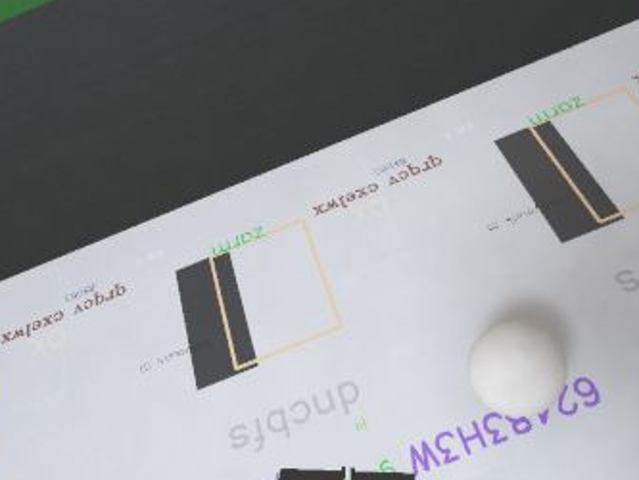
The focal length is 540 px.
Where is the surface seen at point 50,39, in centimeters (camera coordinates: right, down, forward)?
(-29.3, -21.8, 62.9)

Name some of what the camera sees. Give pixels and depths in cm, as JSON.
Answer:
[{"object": "ball", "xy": [517, 369], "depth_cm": 33.4}]

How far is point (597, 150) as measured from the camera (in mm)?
480

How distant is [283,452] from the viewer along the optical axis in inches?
16.12

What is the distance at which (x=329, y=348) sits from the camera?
1.463ft

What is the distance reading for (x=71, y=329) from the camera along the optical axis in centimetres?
52.7

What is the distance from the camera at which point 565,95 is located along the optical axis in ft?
1.72

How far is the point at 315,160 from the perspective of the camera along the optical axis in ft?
1.84

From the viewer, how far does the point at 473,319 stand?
42.6 centimetres

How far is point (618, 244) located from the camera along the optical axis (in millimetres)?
427

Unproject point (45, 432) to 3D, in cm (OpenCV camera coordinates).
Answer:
(-23.8, 16.9, 47.4)
